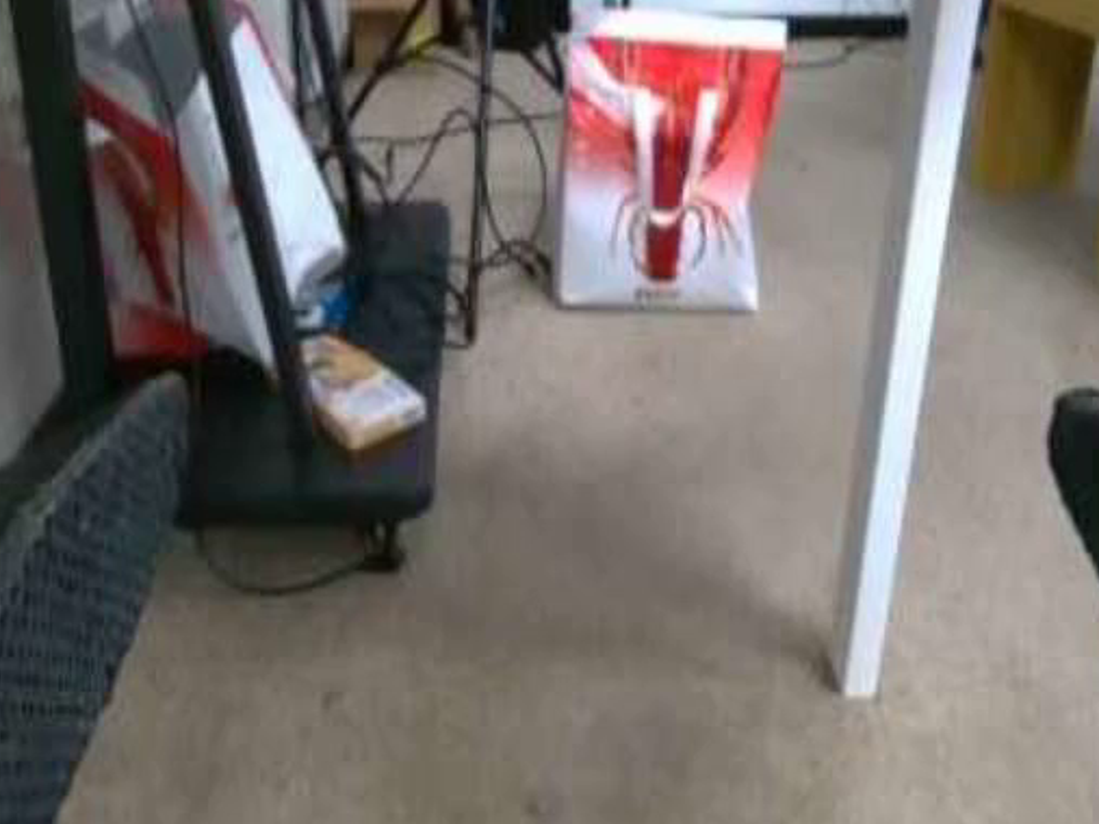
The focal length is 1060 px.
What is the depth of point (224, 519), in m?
0.995
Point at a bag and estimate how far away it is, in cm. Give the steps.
Pixel: (675, 94)
Edges: (564, 155), (757, 168)
Apparent span = sqrt((757 - 564)**2 + (168 - 155)**2) = 193 px
Actual span ~ 25.9 cm
Distance from the camera = focal length * actual span / apparent span = 1060 * 25.9 / 193 = 142.2 cm
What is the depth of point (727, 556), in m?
1.057
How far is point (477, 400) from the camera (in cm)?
129.2
